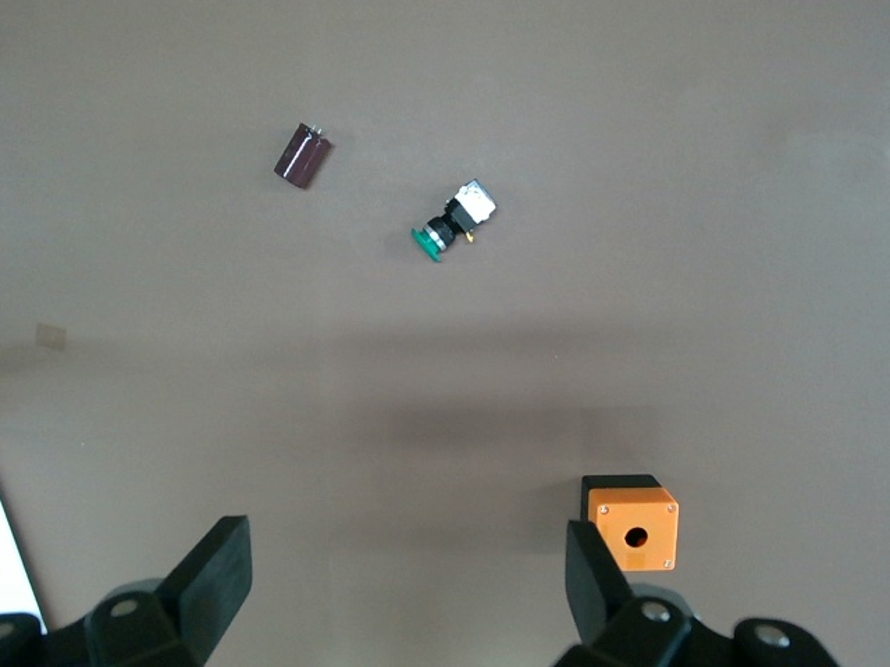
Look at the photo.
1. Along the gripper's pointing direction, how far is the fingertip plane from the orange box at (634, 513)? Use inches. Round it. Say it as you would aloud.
thirteen inches
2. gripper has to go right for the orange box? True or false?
true
